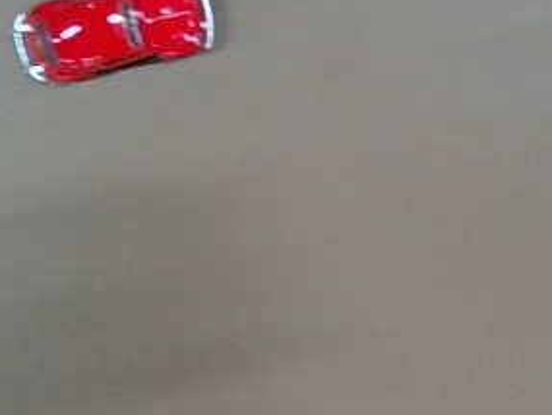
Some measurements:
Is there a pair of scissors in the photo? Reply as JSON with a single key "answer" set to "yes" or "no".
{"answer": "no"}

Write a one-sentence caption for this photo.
A shiny red toy car sits near the top left of a plain grey-brown surface.

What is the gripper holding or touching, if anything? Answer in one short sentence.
No gripper is visible in the photo, so nothing can be seen being held or touched.

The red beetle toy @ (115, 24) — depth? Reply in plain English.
In this image, the depth of the red beetle toy @ (115, 24) is roughly 45.7cm.

